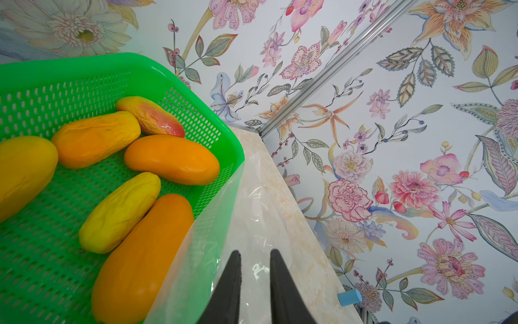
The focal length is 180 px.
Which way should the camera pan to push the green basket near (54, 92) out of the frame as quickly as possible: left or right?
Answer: Right
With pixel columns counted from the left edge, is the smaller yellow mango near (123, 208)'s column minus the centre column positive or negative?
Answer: Negative
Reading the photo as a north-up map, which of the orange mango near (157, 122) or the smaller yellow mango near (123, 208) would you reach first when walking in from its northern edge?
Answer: The orange mango
